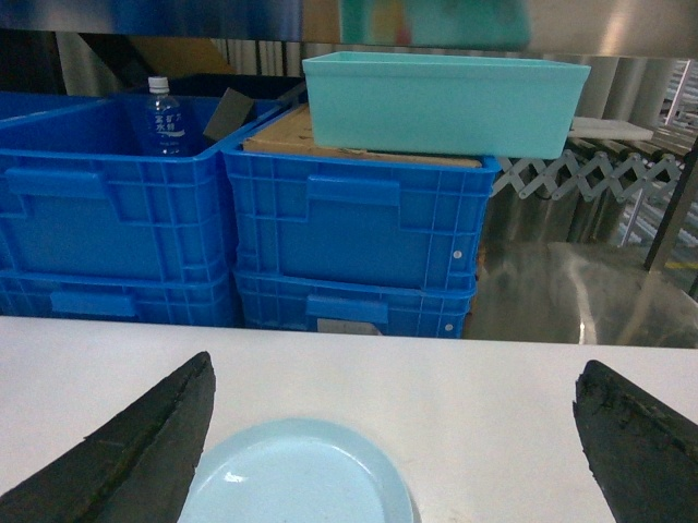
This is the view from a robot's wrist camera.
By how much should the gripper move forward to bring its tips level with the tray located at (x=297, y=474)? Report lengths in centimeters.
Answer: 15.4 cm.
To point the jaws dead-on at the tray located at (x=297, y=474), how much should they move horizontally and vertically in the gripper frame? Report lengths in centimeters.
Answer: 6.0 cm left, 26.1 cm down.
